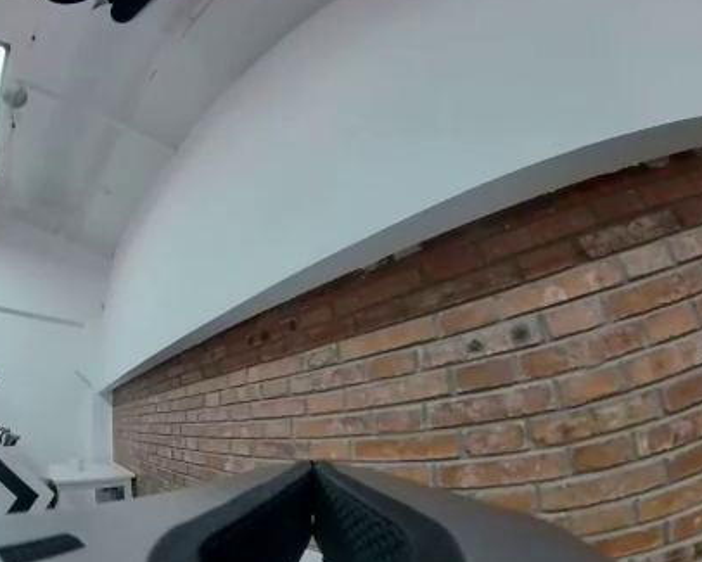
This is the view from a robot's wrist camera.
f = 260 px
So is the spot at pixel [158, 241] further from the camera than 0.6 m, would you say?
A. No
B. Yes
B
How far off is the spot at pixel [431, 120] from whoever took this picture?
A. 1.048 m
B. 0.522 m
B
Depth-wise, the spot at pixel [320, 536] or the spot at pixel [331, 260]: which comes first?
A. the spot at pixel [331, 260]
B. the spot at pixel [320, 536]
B
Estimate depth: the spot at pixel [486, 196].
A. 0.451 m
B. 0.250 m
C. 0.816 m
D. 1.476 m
A
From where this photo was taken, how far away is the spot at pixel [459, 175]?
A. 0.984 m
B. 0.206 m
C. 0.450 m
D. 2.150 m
C
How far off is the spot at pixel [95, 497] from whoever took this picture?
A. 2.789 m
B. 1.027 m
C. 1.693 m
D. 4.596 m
B
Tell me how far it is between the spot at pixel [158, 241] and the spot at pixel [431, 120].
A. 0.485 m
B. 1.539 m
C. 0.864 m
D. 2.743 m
B
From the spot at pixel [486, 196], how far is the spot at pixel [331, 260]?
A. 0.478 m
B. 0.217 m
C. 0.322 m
C
